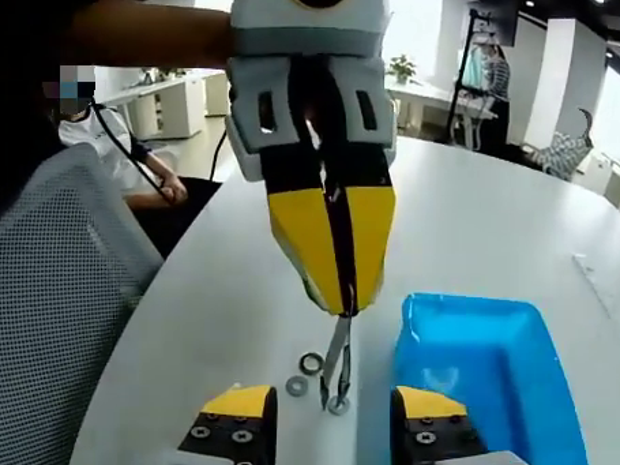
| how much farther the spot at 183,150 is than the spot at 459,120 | 0.7 m |
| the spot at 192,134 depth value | 3.1 m |
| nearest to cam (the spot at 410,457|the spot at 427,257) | the spot at 410,457 |
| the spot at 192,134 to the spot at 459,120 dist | 2.9 m |
